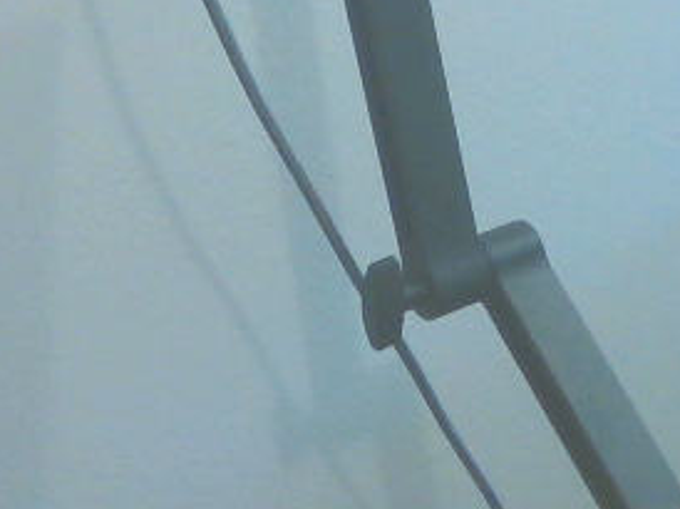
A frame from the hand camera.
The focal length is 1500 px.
In three-dimensional space, how far apart are the point at x=259, y=326 and the point at x=53, y=108, in centimetres? Reply in plain English.
Answer:
The actual distance between the point at x=259, y=326 and the point at x=53, y=108 is close to 15.6 centimetres.
Does the point at x=53, y=108 sit beyond the 40 centimetres mark from the camera?
Answer:
yes
Please tell me the depth of the point at x=219, y=391 as seen from the camera. Give it in centimetres. Reply in plain English.
Answer:
The point at x=219, y=391 sits 75.9 centimetres from the camera.
From this vantage point, how far off is the point at x=614, y=120, in centimetres? Reply in plain English.
Answer:
The z-distance from the camera to the point at x=614, y=120 is 81.2 centimetres.
Give the depth of the point at x=331, y=326 relative to the camera. Give it in centimetres. Reply in plain English.
Answer:
The depth of the point at x=331, y=326 is 77.9 centimetres.
Estimate the distance between the camera and the point at x=259, y=326. Give it in centimetres. Reply in plain English.
Answer:
From where the picture was taken, the point at x=259, y=326 is about 75.9 centimetres away.
